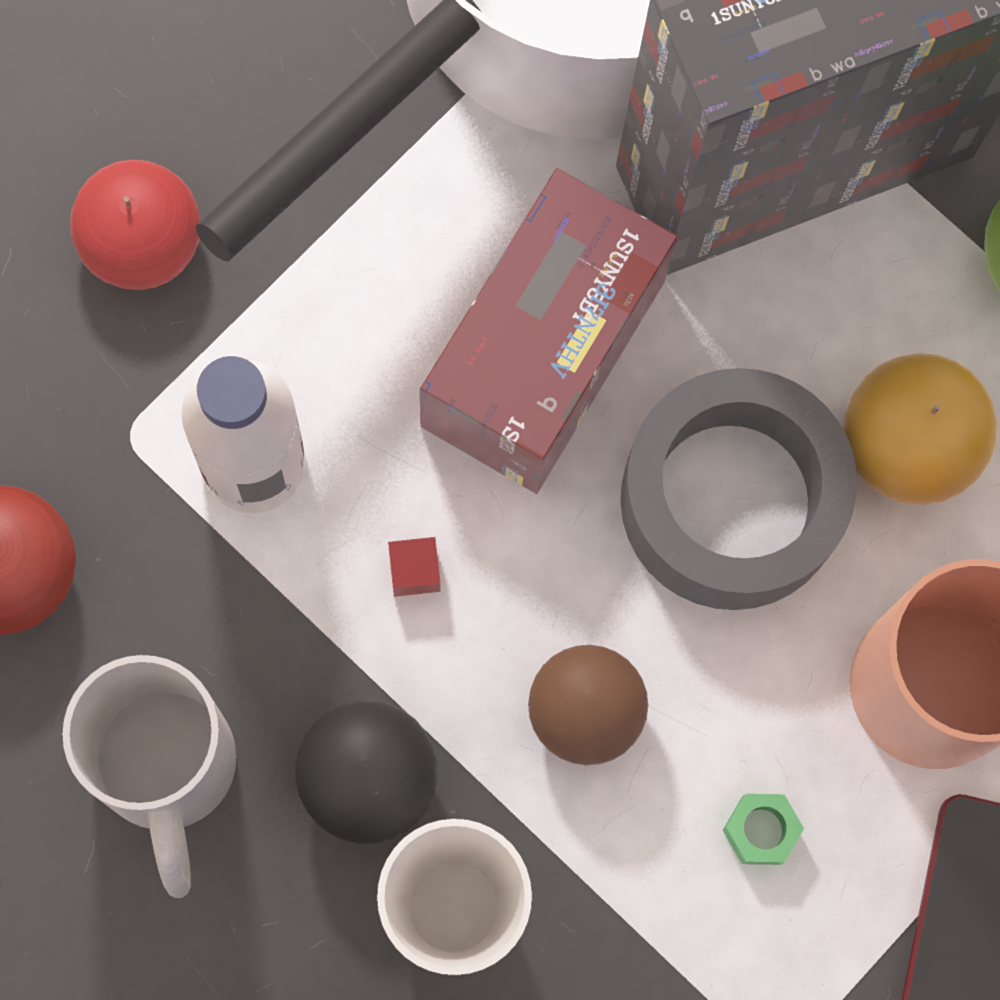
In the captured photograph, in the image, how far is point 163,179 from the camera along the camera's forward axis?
48.70 inches

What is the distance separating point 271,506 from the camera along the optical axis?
1249 millimetres

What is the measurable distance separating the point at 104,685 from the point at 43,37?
1.170 feet

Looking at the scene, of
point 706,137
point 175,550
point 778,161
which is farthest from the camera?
point 175,550

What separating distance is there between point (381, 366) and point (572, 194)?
0.135m

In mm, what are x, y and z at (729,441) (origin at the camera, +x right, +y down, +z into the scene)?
(114, -29, 1268)

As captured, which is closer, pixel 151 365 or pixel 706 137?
pixel 706 137

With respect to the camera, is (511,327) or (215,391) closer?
(215,391)

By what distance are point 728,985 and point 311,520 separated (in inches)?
11.83

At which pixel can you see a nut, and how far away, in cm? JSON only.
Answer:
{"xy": [783, 816], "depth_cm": 121.3}

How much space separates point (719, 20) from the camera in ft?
3.560

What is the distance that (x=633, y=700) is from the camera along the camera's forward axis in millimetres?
1191

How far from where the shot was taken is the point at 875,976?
121.6cm

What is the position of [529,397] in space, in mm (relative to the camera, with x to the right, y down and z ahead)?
(14, -48, 1192)

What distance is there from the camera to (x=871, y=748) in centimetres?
123.8

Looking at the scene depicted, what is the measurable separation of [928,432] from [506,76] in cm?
26.6

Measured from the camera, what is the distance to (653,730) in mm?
1237

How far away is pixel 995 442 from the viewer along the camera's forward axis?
4.027ft
